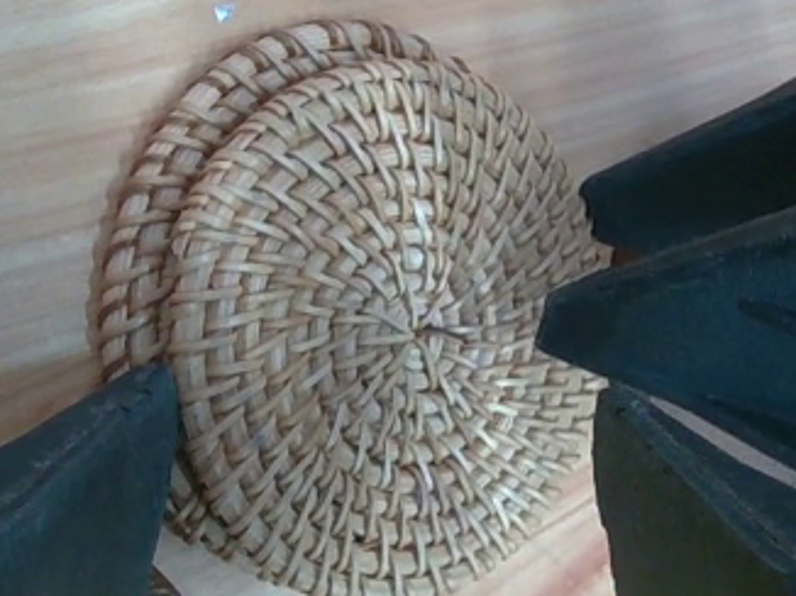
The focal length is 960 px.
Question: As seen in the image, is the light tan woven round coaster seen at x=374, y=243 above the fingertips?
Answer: yes

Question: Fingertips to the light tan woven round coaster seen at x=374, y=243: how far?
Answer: approx 32mm

